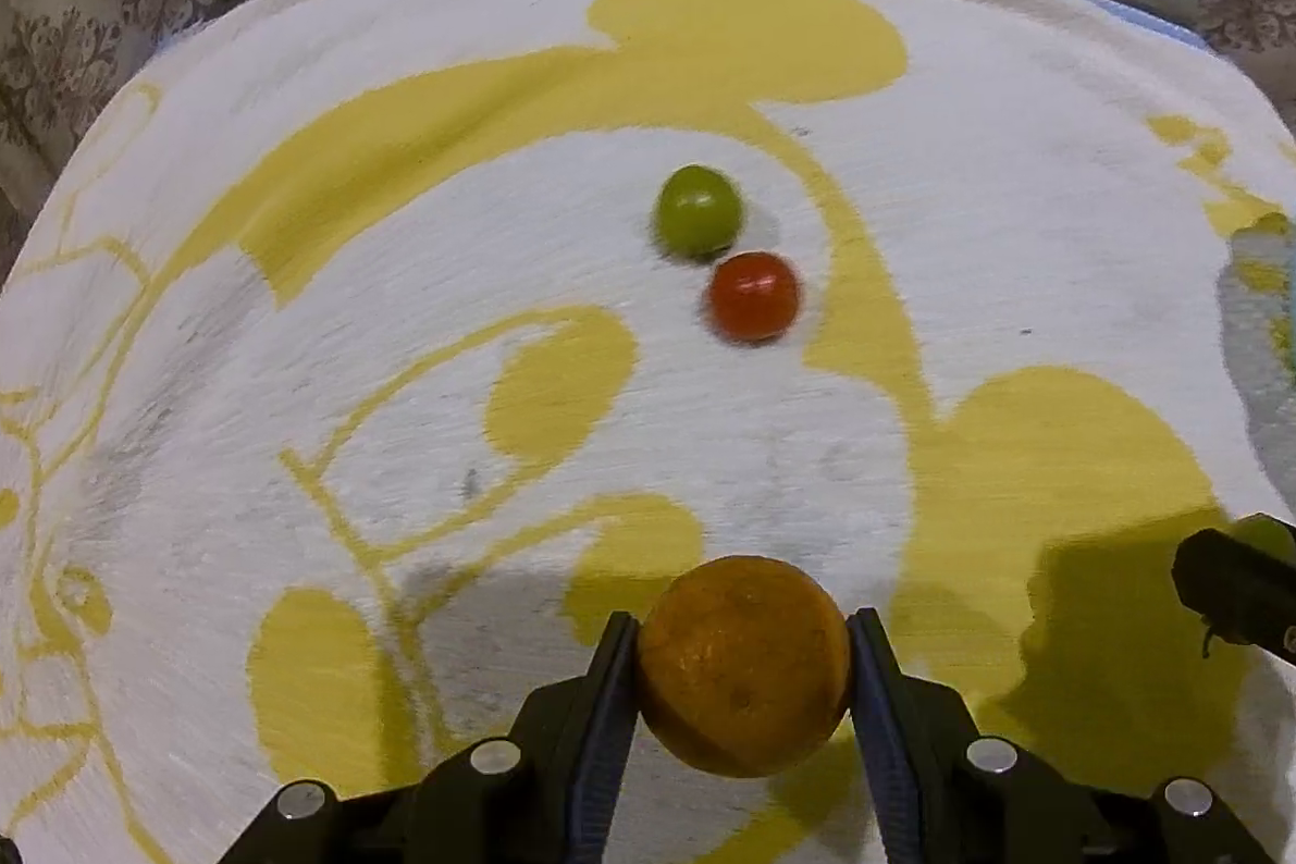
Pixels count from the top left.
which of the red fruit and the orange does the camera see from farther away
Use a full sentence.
Of the red fruit and the orange, the one with the larger depth is the red fruit.
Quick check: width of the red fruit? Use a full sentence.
The red fruit is roughly 2.9 centimeters across.
